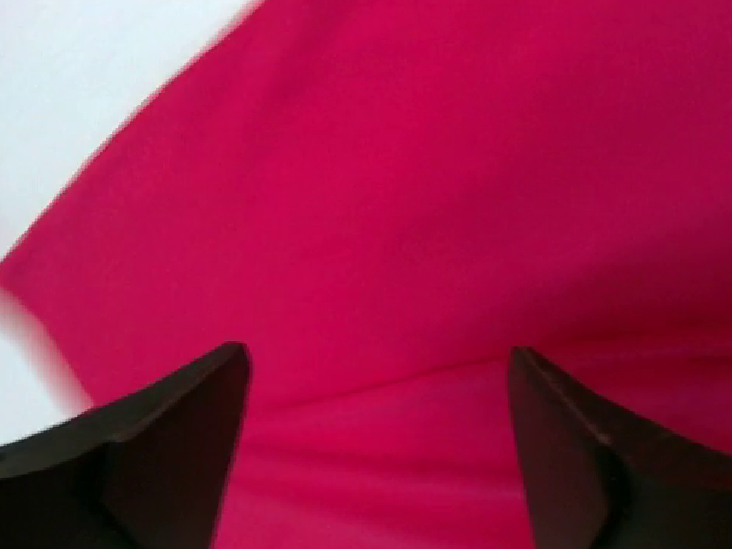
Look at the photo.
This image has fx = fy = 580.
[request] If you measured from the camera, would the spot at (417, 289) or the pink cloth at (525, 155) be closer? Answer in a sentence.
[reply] Of the spot at (417, 289) and the pink cloth at (525, 155), the shallower in depth is the pink cloth at (525, 155).
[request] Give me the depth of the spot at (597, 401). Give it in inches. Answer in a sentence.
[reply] The distance from the camera to the spot at (597, 401) is 3.9 in.
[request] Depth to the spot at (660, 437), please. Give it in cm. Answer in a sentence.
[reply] In this image, the depth of the spot at (660, 437) is roughly 8.3 cm.
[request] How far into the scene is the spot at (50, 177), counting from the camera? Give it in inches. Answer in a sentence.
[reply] Measured from the camera, the spot at (50, 177) is 13.4 in away.
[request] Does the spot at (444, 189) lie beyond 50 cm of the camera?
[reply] No
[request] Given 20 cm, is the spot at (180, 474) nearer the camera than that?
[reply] Yes
